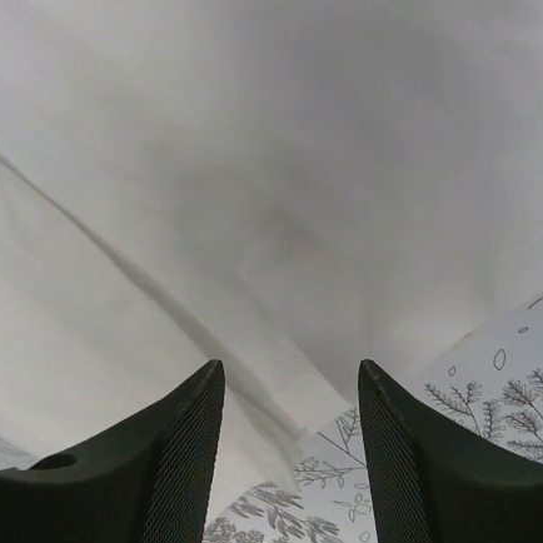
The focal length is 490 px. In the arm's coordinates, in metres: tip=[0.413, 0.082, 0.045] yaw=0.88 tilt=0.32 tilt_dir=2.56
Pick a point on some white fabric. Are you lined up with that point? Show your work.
White fabric: pixel (289, 190)
Where the gripper would land: (294, 313)
Error right in the picture ≈ -0.001 m
Error up in the picture ≈ 0.045 m
Picture right, in the arm's axes = (cos(yaw), sin(yaw)) = (cos(0.88), sin(0.88)) = (0.637, 0.771)
Picture up, in the arm's axes = (-sin(yaw), cos(yaw)) = (-0.771, 0.637)
Move = error right × picture right + error up × picture up = -0.001 × (0.637, 0.771) + 0.045 × (-0.771, 0.637) = (-0.035, 0.028) m
New position = tip + move = (0.413, 0.082) + (-0.035, 0.028) = (0.378, 0.110) m
Distance to move = √((-0.035)² + 0.028²) = 0.045 m
Lined up (within 0.02 m)? 0.045 ≥ 0.02, so no
